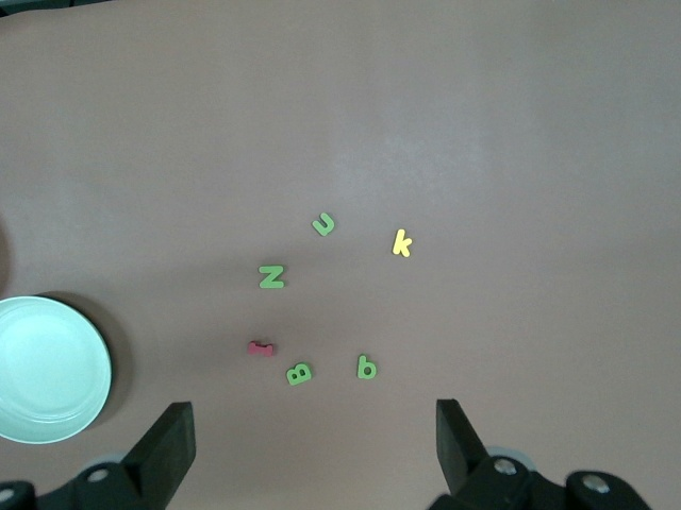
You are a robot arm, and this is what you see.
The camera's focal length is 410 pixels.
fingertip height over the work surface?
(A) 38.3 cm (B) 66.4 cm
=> A
